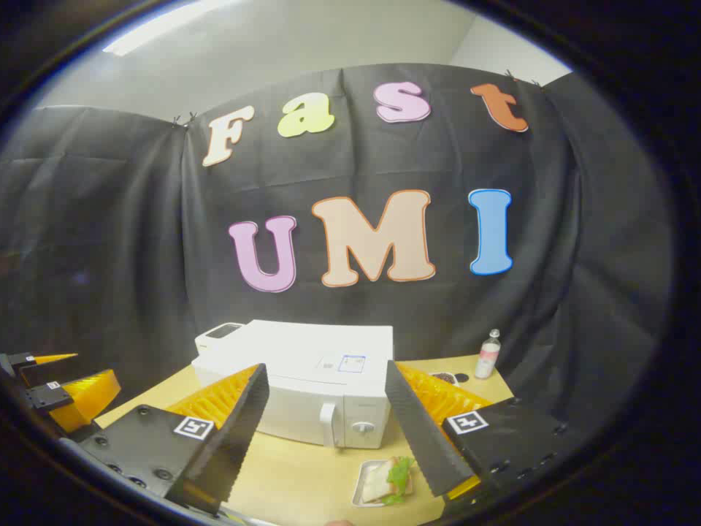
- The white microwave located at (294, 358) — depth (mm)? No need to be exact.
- 431 mm.
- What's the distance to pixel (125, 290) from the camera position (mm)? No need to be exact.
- 582 mm.
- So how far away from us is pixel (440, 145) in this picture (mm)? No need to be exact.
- 616 mm.
